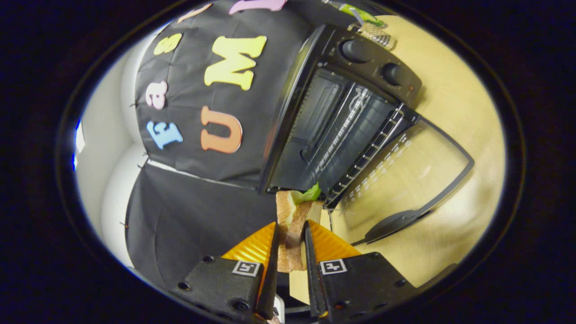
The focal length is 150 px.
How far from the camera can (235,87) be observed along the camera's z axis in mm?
546

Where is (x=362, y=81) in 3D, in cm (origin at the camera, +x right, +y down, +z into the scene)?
(8.2, -11.0, 12.5)

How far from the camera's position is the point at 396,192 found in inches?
7.28

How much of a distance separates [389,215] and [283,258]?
0.602 feet

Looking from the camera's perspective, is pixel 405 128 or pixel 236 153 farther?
pixel 236 153

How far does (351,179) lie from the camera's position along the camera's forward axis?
0.262m

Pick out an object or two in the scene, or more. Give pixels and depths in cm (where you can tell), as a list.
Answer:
- toaster oven (342, 117)
- sandwich (294, 220): 12.7 cm
- wooden table (450, 90)
- wire rack (380, 140)

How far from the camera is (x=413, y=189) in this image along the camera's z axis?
0.153 m

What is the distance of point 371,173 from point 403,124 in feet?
0.419

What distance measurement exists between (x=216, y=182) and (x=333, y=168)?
2.849ft

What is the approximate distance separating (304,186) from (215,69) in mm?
729

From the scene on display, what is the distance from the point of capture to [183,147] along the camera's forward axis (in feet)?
2.545

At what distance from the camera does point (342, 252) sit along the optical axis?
0.075 m

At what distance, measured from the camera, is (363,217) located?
23.7 cm

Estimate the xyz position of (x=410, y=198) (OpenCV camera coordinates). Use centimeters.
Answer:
(17.5, 5.7, 15.3)

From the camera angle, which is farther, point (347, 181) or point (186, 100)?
point (186, 100)

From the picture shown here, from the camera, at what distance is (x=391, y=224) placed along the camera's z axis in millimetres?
165

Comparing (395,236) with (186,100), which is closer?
(395,236)
